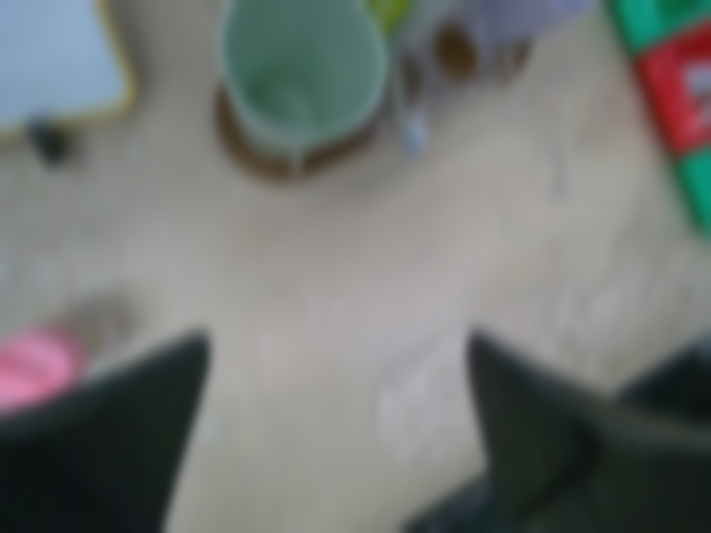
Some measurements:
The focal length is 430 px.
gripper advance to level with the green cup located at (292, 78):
246 millimetres.
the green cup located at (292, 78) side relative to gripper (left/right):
Left.
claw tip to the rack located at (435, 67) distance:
227 millimetres.
